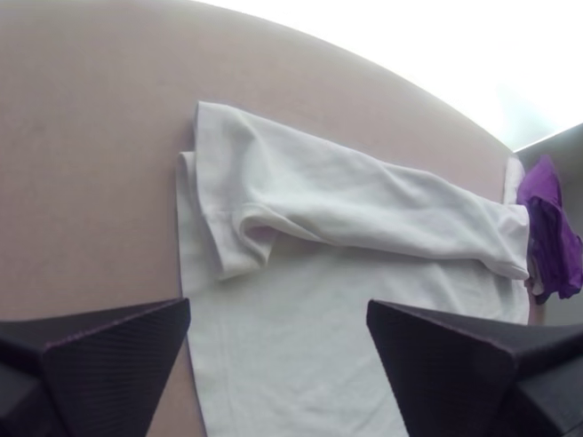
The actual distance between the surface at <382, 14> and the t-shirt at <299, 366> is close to 55 cm.
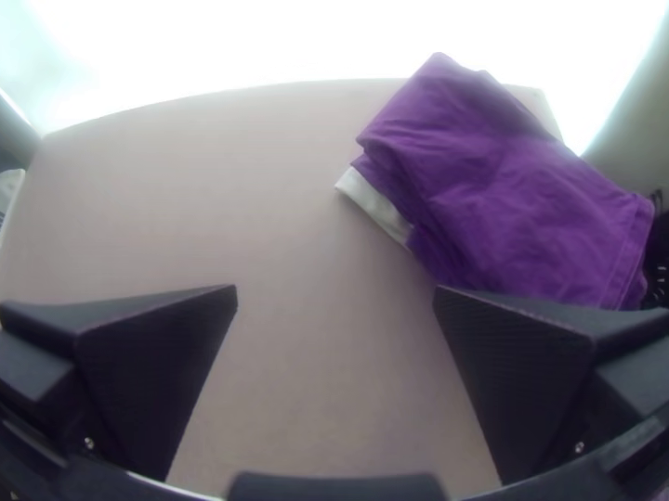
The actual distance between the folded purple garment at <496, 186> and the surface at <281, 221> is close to 25 cm.
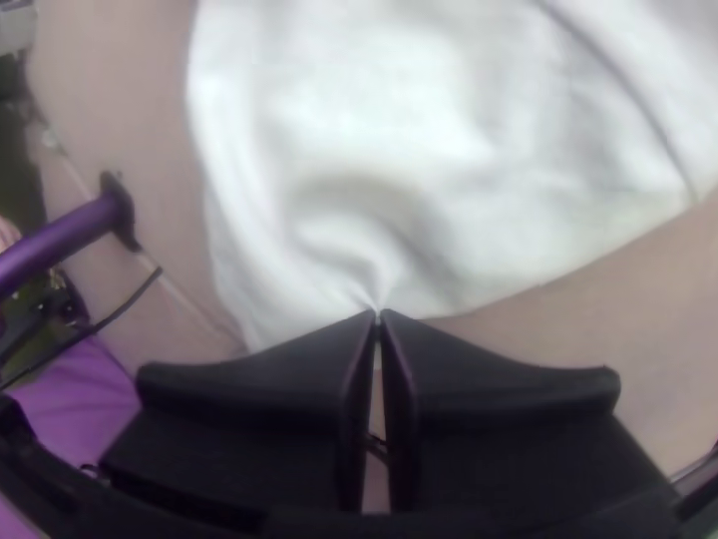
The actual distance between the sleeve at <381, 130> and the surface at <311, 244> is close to 5 cm.
